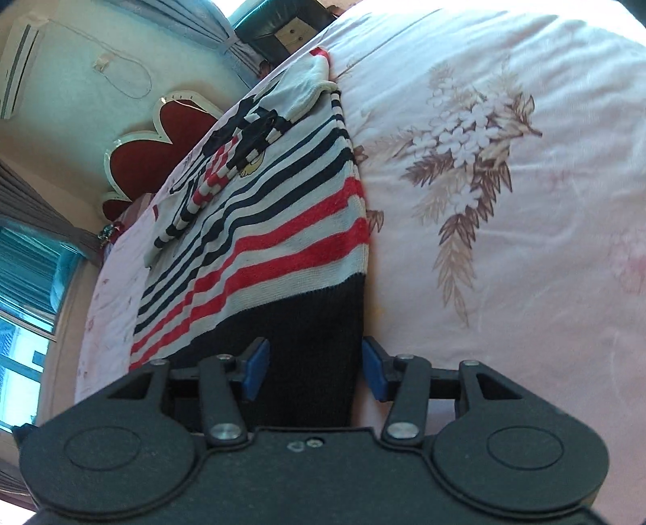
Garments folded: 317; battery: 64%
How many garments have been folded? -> 317 garments have been folded.
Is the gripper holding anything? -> No, the gripper's jaws are open and empty.
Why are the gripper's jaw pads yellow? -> The pads on the gripper's jaws are blue, not yellow.
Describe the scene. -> A striped knit garment lies on a bed covered with a pale pink floral sheet, with an open black gripper in the foreground. Behind it are a dark red headboard with pale trim and a light-coloured wall. Grey curtains hang by a window on the left.
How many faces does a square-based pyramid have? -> A square-based pyramid has five faces.
How far into the scene is point (x=84, y=238), counting from the camera (inches)? Number only. -> 73.2
Is point (x=561, y=166) or is point (x=191, y=78) the farther one from the camera? -> point (x=191, y=78)
Depth reading at the point located at (x=162, y=150) (inches)? Number only. -> 68.7
